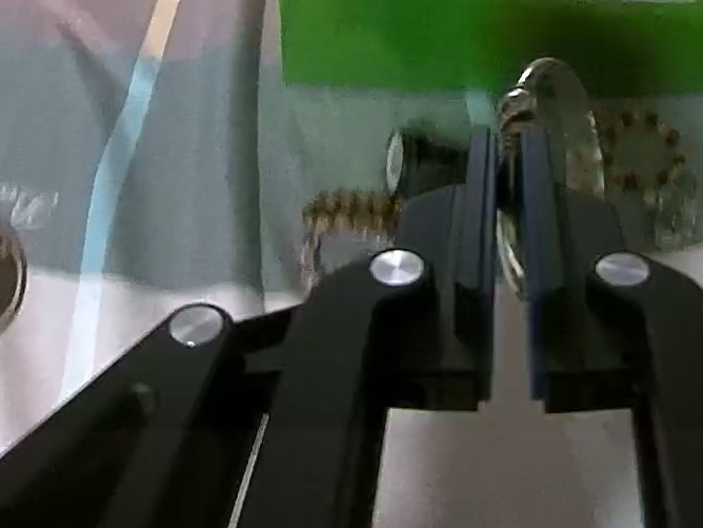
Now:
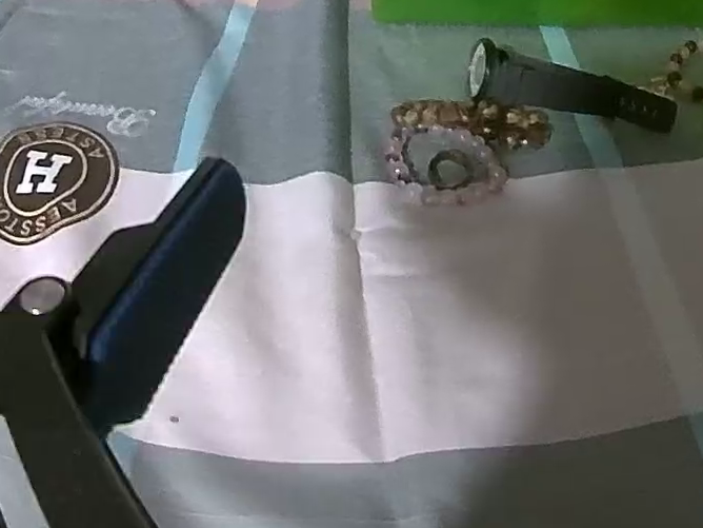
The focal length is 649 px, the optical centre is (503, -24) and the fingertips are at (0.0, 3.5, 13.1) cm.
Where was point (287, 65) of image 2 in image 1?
[194, 141]
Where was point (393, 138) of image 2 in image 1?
[304, 243]
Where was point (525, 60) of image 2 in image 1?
[445, 145]
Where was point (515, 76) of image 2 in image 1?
[433, 173]
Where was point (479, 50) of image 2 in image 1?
[396, 141]
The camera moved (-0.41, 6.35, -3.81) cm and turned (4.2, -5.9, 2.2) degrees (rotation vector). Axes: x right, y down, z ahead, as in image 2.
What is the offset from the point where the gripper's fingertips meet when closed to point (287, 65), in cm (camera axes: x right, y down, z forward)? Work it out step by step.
In image 1: (194, 141)
Lens distortion: too large to triangulate
Depth ≈ 34.4 cm
Right of the camera ≈ -12.0 cm
Down from the camera ≈ 5.0 cm
Offset = (right, down, depth) − fingertips = (-12.0, 5.0, 34.4) − (0.0, 3.5, 13.1) = (-12.0, 1.5, 21.3) cm
Between the fingers? no
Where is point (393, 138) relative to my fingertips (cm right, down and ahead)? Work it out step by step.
In image 1: (304, 243)
Lens distortion: too large to triangulate
Depth ≈ 30.3 cm
Right of the camera ≈ -5.3 cm
Down from the camera ≈ 7.8 cm
Offset = (right, down, depth) − fingertips = (-5.3, 7.8, 30.3) − (0.0, 3.5, 13.1) = (-5.3, 4.3, 17.2) cm
Between the fingers? no
